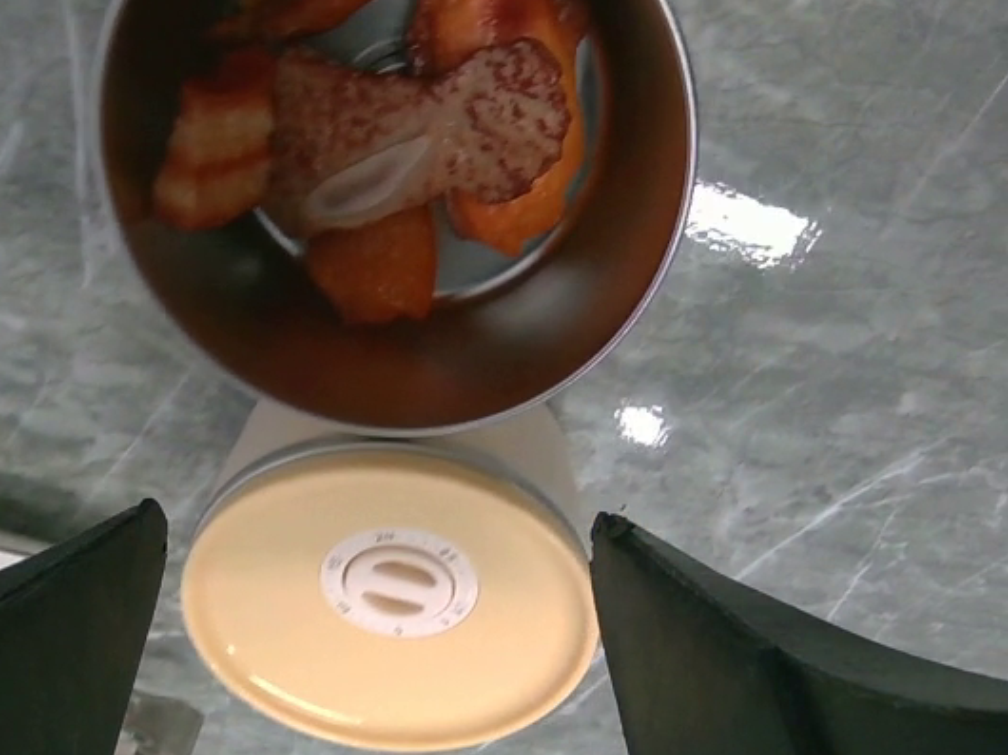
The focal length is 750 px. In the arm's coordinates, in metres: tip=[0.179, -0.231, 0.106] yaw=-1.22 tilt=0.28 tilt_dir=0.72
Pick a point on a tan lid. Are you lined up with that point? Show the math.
Tan lid: pixel (385, 598)
Spot straight below the gripper: (396, 438)
Error right in the picture ≈ -0.003 m
Error up in the picture ≈ -0.053 m
Picture right, in the arm's axes = (cos(yaw), sin(yaw)) = (cos(-1.22), sin(-1.22)) = (0.344, -0.939)
Picture up, in the arm's axes = (-sin(yaw), cos(yaw)) = (0.939, 0.344)
Move = error right · picture right + error up · picture up = -0.003 · (0.344, -0.939) + (-0.053) · (0.939, 0.344) = (-0.051, -0.015) m
Goal = tip + move = (0.179, -0.231) + (-0.051, -0.015) = (0.128, -0.246) m
Length of the move = √((-0.051)² + (-0.015)²) = 0.053 m
Lined up (within 0.02 m)? 0.053 ≥ 0.02, so no
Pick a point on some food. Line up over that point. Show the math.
Food: pixel (368, 145)
Spot straight below the gripper: (396, 438)
Error right in the picture ≈ -0.011 m
Error up in the picture ≈ 0.056 m
Picture right, in the arm's axes = (cos(yaw), sin(yaw)) = (cos(-1.22), sin(-1.22)) = (0.344, -0.939)
Picture up, in the arm's axes = (-sin(yaw), cos(yaw)) = (0.939, 0.344)
Move = error right · picture right + error up · picture up = -0.011 · (0.344, -0.939) + 0.056 · (0.939, 0.344) = (0.049, 0.030) m
Goal = tip + move = (0.179, -0.231) + (0.049, 0.030) = (0.228, -0.201) m
Length of the move = √(0.049² + 0.030²) = 0.057 m
Lined up already (within 0.02 m)? 0.057 ≥ 0.02, so no
